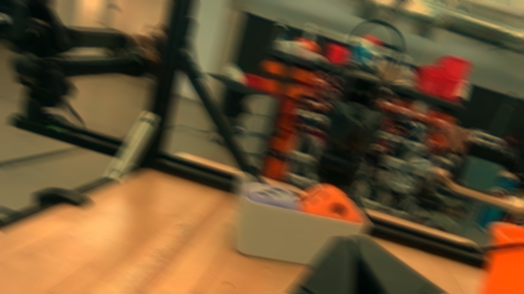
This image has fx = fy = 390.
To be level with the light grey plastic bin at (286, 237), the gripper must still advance 38 centimeters.
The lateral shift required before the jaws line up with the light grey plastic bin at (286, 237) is 5 centimeters left.
